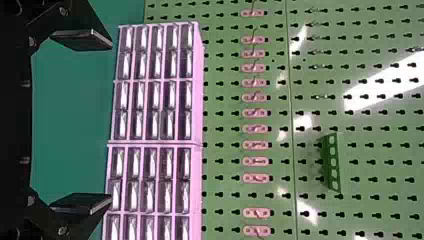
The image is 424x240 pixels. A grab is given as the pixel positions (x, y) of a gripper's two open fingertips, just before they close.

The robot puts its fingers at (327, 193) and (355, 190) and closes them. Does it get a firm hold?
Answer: No

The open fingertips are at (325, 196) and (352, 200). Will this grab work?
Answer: No

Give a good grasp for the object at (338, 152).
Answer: [[324, 172], [352, 169]]

